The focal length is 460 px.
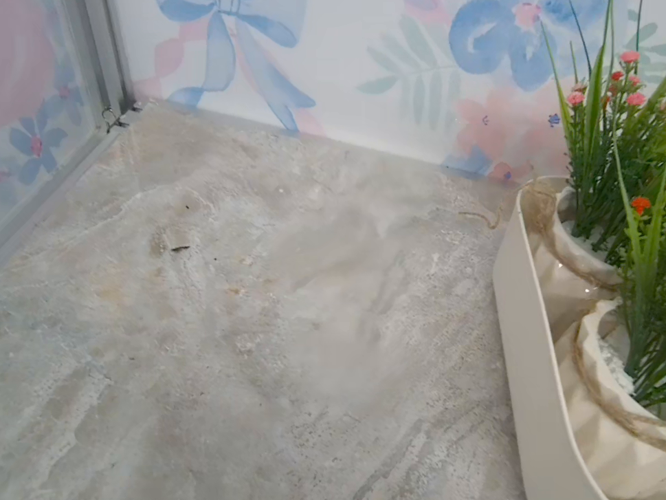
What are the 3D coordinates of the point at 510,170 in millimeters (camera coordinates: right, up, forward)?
(195, 80, 492)

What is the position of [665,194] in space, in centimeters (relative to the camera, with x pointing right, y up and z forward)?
(18.3, 2.8, 23.9)

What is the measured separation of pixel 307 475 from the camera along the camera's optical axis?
0.820 feet

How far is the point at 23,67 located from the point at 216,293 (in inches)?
10.21

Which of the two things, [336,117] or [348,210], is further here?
[336,117]

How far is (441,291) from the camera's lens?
0.353 meters

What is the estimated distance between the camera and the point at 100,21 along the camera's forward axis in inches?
18.31

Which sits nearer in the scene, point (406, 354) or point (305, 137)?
point (406, 354)

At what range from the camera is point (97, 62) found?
483mm

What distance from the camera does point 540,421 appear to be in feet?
0.749

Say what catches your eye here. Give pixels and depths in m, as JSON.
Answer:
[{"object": "box wall", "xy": [530, 360], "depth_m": 0.252}]

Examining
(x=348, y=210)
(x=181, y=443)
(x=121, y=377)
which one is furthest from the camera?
(x=348, y=210)

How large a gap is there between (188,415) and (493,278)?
233 millimetres

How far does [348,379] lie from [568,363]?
5.20 inches

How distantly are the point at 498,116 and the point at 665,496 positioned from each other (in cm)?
33.8

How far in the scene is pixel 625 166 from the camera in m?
0.265

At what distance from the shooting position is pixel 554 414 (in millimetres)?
213

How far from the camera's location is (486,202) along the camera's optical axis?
0.438 m
